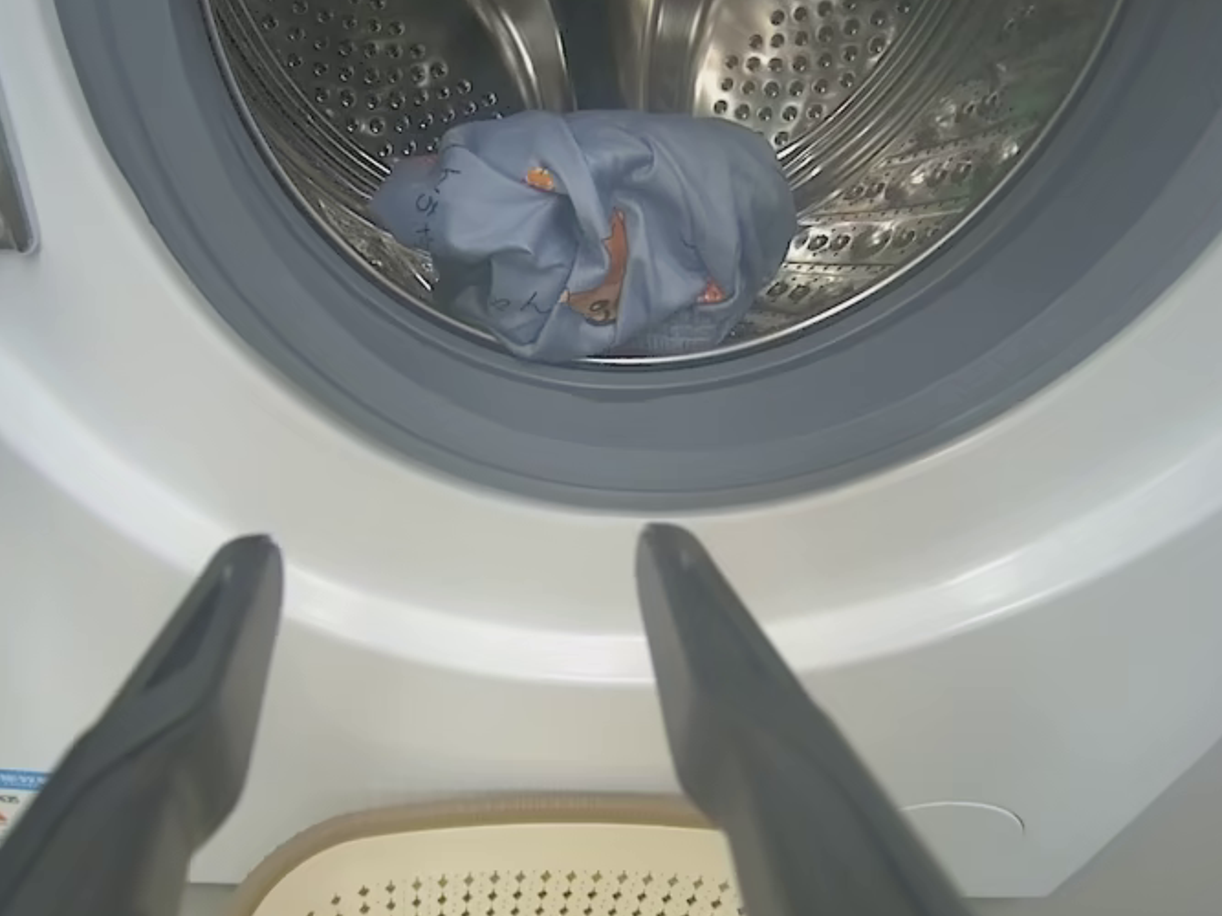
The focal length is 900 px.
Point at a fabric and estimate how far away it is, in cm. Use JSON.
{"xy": [601, 220], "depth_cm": 31.2}
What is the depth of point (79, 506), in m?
0.283
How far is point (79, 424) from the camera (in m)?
0.279
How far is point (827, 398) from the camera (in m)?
0.302
